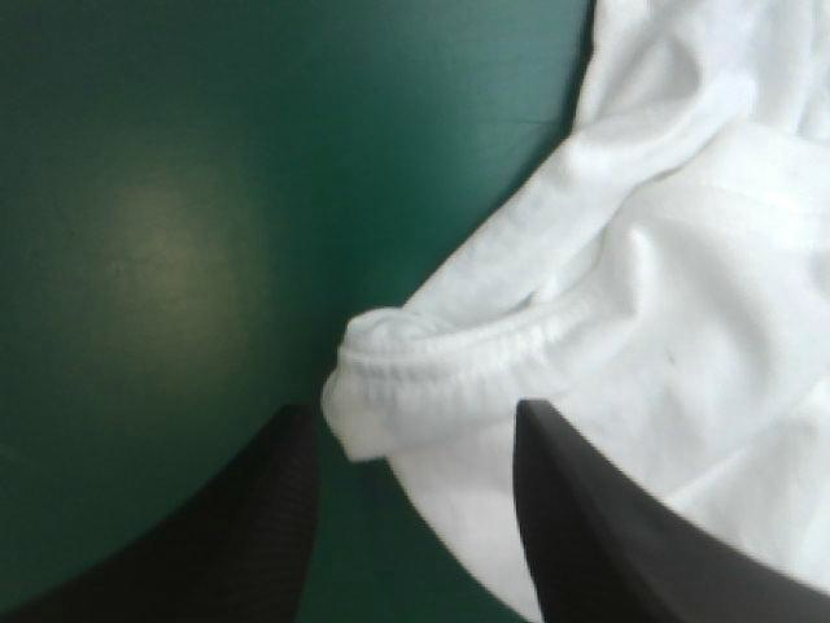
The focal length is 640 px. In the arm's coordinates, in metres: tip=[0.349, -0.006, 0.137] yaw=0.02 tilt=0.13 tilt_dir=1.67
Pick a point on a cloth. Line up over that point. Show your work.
Cloth: pixel (643, 291)
Going straight down, the gripper lands at: (417, 369)
Gap right in the image: about 0.056 m
Gap up in the image: about 0.017 m
Image right, in the arm's axes = (cos(yaw), sin(yaw)) = (cos(0.02), sin(0.02)) = (1.000, 0.020)
Image up, in the arm's axes = (-sin(yaw), cos(yaw)) = (-0.020, 1.000)
Move = gap right * image right + gap up * image up = 0.056 * (1.000, 0.020) + 0.017 * (-0.020, 1.000) = (0.056, 0.018) m
Goal = tip + move = (0.349, -0.006) + (0.056, 0.018) = (0.405, 0.012) m
Distance to move = sqrt(0.056^2 + 0.018^2) = 0.059 m
Already lined up (within 0.02 m)? 0.059 >= 0.02, so no
